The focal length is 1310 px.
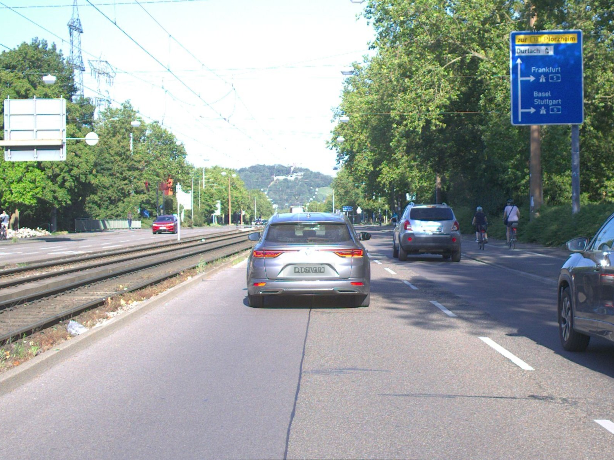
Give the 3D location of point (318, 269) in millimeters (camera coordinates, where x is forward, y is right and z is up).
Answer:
(18516, 159, -556)

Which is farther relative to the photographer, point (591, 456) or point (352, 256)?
point (352, 256)

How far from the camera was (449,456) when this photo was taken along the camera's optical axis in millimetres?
8073

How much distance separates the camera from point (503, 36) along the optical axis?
194 feet

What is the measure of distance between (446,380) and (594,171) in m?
56.3

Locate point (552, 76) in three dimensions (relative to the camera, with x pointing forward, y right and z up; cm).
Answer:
(4760, 891, 554)

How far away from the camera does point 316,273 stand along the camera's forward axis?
60.7 ft

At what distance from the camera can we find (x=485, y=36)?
5864 cm

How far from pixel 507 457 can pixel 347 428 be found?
1375 mm

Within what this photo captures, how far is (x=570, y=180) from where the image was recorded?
64.1m

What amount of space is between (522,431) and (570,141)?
5036 centimetres

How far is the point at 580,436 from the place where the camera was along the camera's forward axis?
8943 mm

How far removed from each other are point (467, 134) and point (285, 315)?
54345 mm

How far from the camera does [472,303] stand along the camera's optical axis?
21.0 m

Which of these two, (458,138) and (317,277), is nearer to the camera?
(317,277)

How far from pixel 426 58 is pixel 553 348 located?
149 ft

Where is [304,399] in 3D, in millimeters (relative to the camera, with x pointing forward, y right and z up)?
(10371, -21, -1330)

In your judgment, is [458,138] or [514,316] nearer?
[514,316]

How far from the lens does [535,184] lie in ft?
220

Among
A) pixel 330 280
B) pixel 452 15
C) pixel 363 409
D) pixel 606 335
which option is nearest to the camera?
pixel 363 409

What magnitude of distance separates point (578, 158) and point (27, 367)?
160 feet

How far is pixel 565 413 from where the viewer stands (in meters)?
9.90

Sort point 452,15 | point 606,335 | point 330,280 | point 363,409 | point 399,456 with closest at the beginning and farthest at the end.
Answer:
point 399,456, point 363,409, point 606,335, point 330,280, point 452,15
